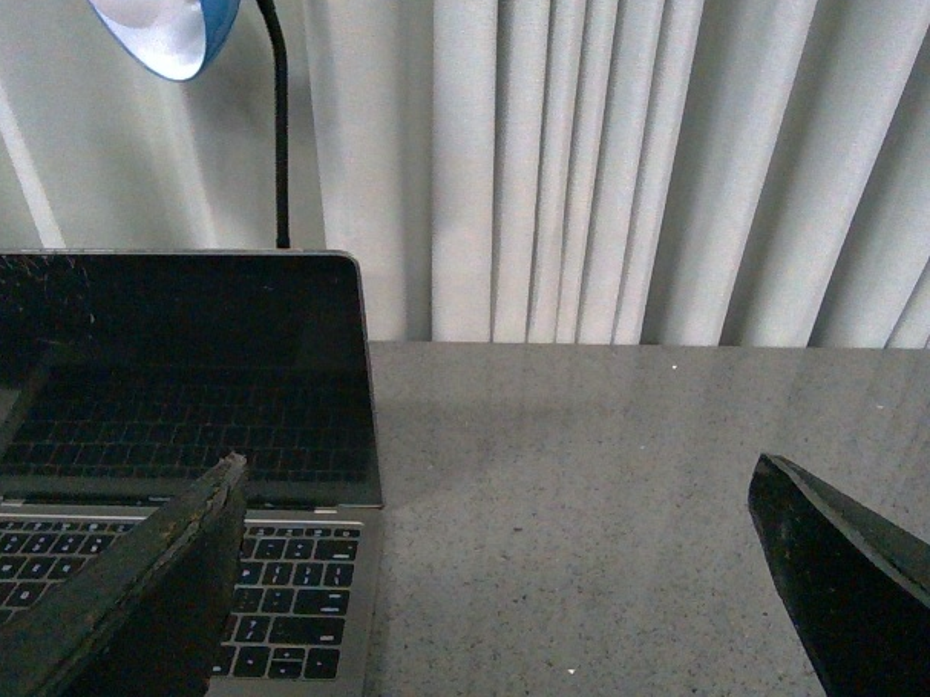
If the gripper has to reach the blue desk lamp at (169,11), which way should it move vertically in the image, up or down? up
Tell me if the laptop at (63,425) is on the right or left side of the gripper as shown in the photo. left
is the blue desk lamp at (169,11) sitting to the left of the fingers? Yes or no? yes
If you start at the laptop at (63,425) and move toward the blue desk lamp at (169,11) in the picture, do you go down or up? up
